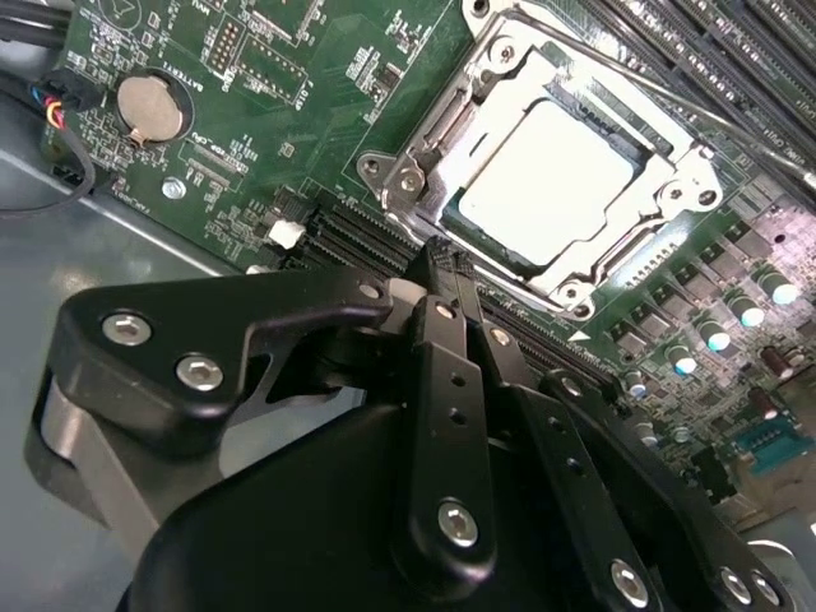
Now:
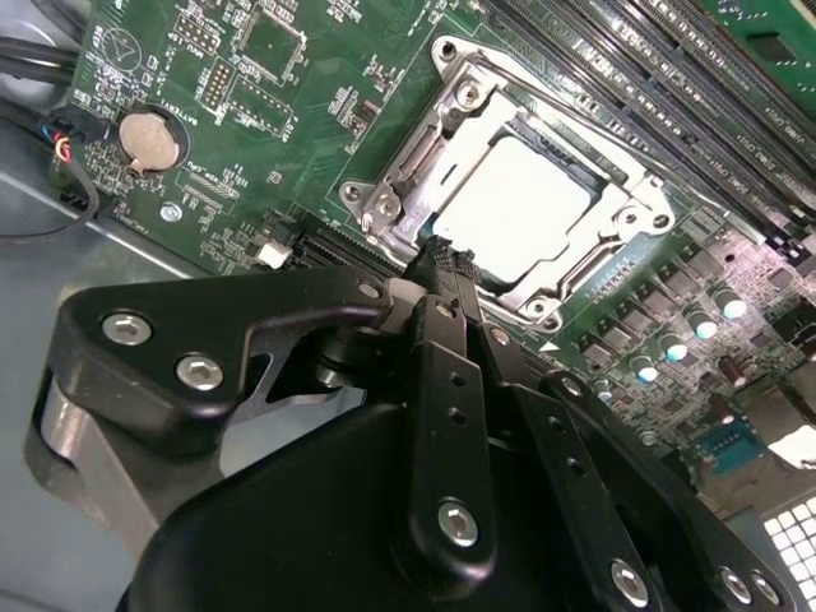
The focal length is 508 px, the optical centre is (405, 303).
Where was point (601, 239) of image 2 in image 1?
[641, 217]
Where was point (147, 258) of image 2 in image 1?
[147, 238]
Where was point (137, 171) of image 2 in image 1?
[136, 142]
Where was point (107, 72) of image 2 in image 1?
[104, 31]
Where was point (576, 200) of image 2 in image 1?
[617, 173]
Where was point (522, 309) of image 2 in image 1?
[553, 294]
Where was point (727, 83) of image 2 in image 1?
[791, 39]
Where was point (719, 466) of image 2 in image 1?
[758, 464]
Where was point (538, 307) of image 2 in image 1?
[570, 293]
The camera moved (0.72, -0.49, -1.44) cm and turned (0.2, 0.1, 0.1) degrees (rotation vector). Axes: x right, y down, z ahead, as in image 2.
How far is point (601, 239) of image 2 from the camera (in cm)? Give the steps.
Same point in image 1: (641, 217)
Lens distortion: small
With the camera's turn undone = (641, 217) rotated by (-0.2, -0.1, -0.1) degrees = (640, 218)
Shift in x = 640 − 601 = 39 px
Pixels from centre = 640 − 405 = 235 px
Depth = (focal length × move right − pixels from centre × move ahead) / shift = (508 × 0.72 − 235 × (-1.44)) / 39 = (365.76 − (-338.4)) / 39 = 704.16 / 39 = 18.1 cm
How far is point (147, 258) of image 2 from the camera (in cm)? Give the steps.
Same point in image 1: (147, 238)
Lens distortion: small
With the camera's turn undone = (147, 238) rotated by (-0.2, -0.1, -0.1) degrees = (146, 240)
Shift in y = 240 − 258 = -18 px
Pixels from centre = 240 − 303 = -63 px
Depth = (focal length × move down − pixels from centre × move ahead) / shift = (508 × (-0.49) − (-63) × (-1.44)) / (-18) = (-248.92 − 90.72) / (-18) = -339.64 / (-18) = 18.9 cm
